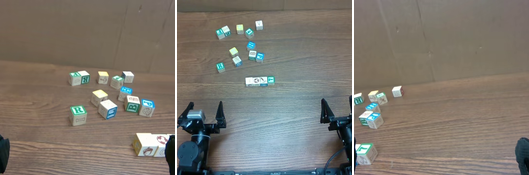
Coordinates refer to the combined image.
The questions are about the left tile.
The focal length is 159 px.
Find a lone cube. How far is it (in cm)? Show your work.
Pixel: (78, 114)
Endpoints: (78, 105), (78, 125)
Apparent size = 125 - 105 = 20 px
True size ≈ 4.1 cm
Depth = focal length × true size / apparent size = 159 × 4.1 / 20 = 32.6 cm
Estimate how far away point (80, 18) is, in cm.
53.3
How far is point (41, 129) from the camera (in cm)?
31.9
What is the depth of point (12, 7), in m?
0.515
